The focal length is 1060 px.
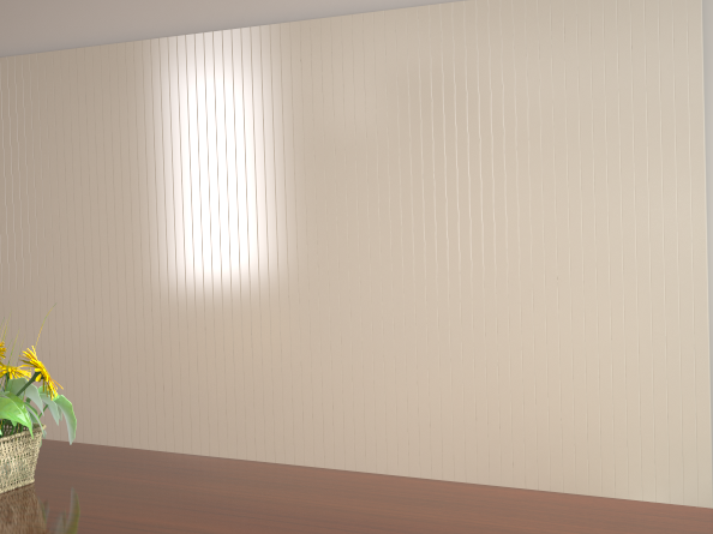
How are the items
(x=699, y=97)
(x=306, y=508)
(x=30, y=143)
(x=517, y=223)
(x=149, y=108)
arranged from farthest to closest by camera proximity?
(x=30, y=143) → (x=149, y=108) → (x=517, y=223) → (x=699, y=97) → (x=306, y=508)

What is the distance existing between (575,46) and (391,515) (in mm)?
2848

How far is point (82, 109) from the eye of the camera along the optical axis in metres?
5.13

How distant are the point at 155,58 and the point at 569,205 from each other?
2.09 m

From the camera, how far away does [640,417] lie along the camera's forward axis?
3867 mm

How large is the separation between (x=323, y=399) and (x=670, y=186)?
173cm

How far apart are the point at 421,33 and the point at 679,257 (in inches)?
53.2

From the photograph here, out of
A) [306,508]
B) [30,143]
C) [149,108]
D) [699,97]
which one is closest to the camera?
[306,508]

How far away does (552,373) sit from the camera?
4.02 m

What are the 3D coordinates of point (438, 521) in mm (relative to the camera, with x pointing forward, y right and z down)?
(1363, 106, 325)

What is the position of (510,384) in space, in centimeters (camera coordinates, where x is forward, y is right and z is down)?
(412, 60, 46)

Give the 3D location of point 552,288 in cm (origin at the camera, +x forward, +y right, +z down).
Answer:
(400, 75, 8)

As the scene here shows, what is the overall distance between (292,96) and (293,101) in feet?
0.07

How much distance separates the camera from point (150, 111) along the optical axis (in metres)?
4.92

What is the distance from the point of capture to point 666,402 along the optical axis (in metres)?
3.81

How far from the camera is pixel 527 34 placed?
13.1 ft

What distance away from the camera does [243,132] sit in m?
4.67

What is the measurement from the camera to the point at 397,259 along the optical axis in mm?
4329

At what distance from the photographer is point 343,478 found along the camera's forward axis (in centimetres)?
160

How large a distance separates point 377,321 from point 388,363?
0.58ft

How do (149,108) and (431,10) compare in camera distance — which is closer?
(431,10)

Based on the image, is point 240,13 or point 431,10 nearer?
point 431,10
